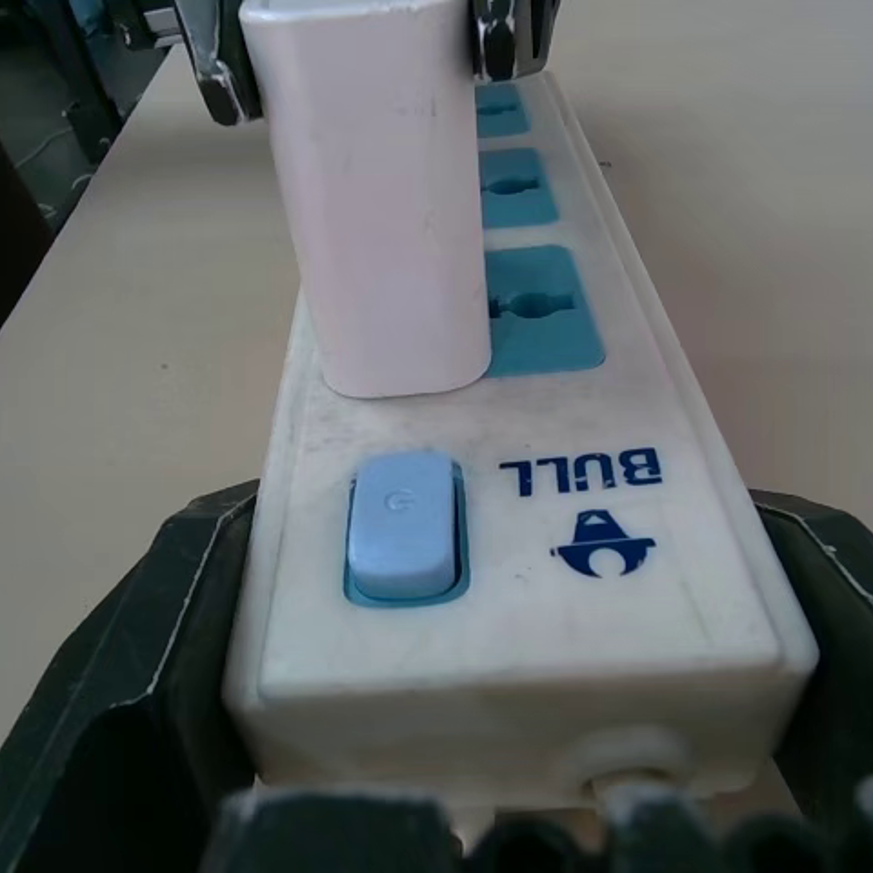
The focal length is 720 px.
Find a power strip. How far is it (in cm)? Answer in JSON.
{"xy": [622, 637], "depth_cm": 6.6}
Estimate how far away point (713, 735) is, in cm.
6.9
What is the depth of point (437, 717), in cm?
6.6
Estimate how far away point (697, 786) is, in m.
0.074
